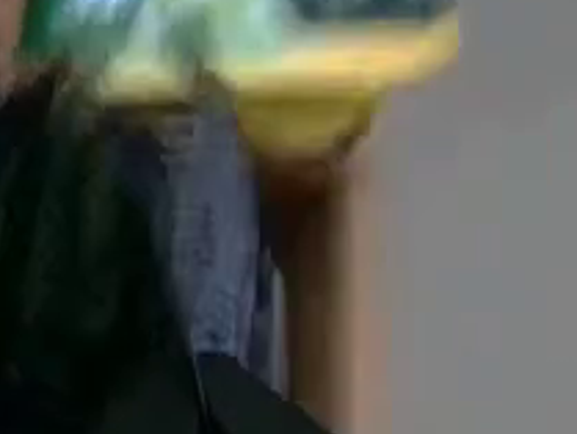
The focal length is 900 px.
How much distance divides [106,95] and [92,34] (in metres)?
0.013

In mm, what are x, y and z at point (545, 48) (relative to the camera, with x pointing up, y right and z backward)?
(53, 79, -308)

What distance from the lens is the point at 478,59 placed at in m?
0.288

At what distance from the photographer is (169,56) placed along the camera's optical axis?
155 mm

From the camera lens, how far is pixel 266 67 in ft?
0.509

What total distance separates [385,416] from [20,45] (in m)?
0.121

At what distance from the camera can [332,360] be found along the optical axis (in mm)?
155

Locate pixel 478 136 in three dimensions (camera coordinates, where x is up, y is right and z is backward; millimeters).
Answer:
(23, 53, -274)

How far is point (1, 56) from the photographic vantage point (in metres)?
0.140

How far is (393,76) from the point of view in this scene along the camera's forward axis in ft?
0.512

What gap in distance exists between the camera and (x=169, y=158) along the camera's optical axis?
12.6 cm

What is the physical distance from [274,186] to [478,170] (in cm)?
11.3

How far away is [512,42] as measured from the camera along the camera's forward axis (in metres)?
0.300

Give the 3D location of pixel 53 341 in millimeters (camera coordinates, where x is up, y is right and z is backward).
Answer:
(-15, -29, -107)

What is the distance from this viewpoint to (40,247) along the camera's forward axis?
0.369ft

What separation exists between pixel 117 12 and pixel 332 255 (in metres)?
0.058

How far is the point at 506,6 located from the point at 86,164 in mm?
216

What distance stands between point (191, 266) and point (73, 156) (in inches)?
0.89
